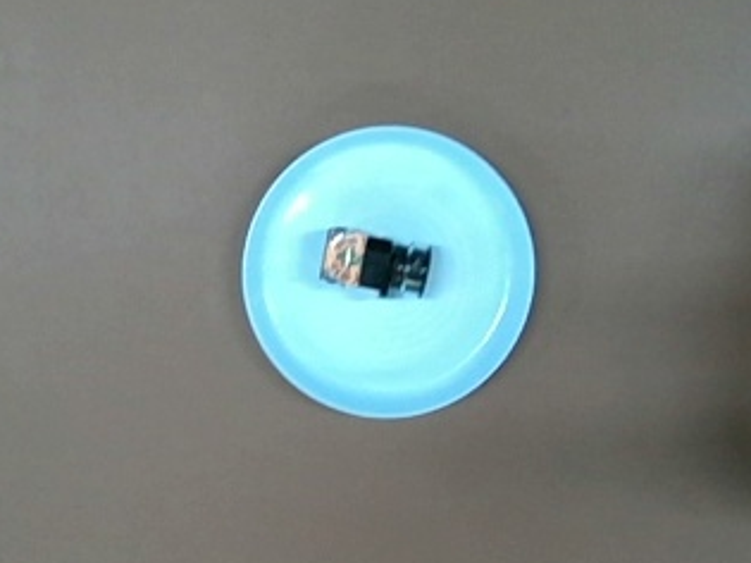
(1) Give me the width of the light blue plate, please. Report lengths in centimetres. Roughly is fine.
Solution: It's about 19 centimeters across.
